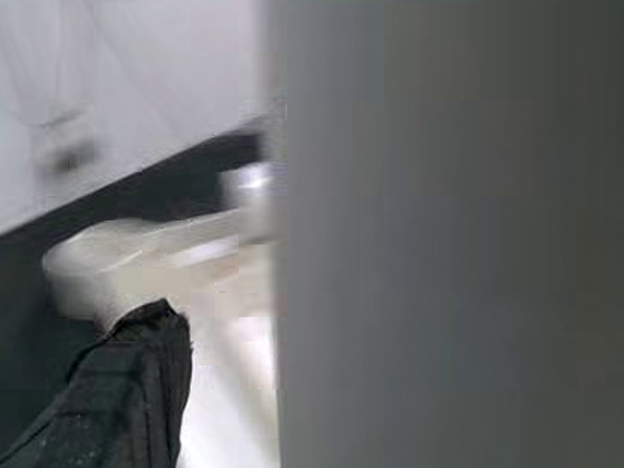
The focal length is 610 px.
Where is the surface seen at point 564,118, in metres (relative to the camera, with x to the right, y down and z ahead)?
(0.026, -0.012, 0.063)

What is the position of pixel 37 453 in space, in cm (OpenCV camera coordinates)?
(-3.1, 2.5, 6.5)

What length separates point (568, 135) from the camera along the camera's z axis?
0.208 ft

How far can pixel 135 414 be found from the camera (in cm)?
7.3

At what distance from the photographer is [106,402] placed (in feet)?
0.235

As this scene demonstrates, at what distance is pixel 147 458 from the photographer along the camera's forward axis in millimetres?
76

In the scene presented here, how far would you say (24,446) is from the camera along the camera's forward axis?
0.223 feet

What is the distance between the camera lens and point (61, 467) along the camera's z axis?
63 mm

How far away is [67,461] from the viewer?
6.4 cm

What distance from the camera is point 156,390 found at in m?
0.083

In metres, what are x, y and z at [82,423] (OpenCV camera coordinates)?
(-0.027, 0.022, 0.069)

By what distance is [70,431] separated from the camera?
2.65 inches
